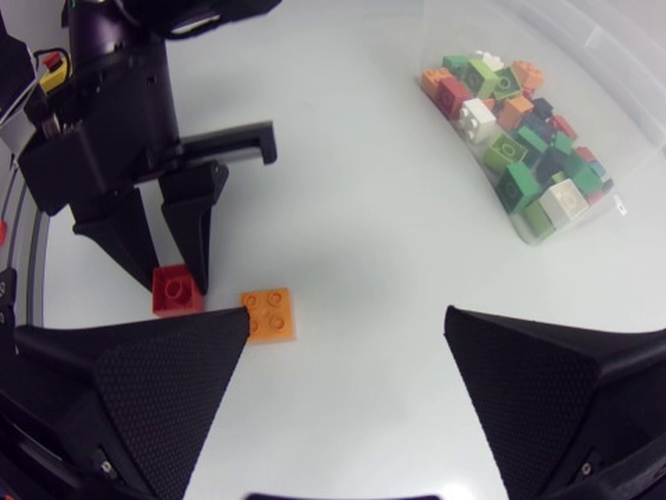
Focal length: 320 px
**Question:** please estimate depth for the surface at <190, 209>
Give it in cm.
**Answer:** 15.3 centimetres

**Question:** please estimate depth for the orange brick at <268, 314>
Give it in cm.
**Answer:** 19.0 centimetres

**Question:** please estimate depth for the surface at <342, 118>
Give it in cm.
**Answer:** 28.8 centimetres

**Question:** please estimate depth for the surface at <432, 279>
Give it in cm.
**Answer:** 21.9 centimetres

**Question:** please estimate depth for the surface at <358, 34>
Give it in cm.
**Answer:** 37.1 centimetres

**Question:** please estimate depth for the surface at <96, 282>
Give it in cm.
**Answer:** 21.5 centimetres

